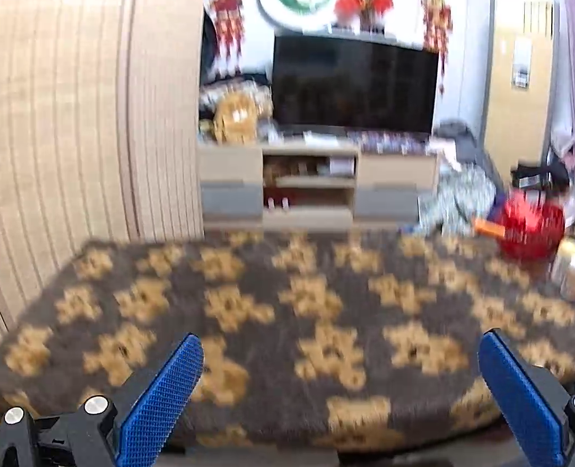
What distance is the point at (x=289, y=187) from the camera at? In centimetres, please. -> ~190.7 cm.
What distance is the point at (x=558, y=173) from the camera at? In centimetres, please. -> ~156.8 cm.
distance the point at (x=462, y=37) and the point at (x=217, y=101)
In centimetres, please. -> ~179.0 cm.
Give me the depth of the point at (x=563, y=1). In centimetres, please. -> ~140.6 cm.
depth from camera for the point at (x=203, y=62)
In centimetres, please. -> ~189.6 cm.
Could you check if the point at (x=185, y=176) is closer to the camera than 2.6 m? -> Yes.
